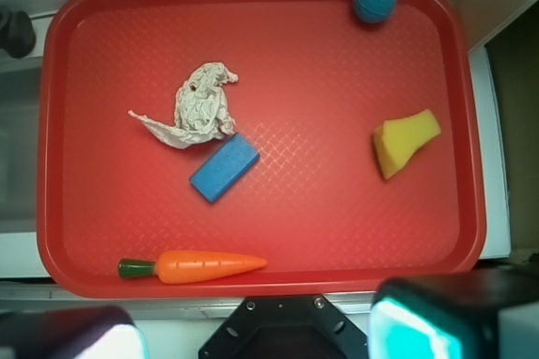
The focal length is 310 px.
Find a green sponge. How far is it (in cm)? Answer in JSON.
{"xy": [404, 143], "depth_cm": 27.7}
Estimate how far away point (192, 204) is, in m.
0.29
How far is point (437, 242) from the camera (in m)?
0.29
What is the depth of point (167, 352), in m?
0.28
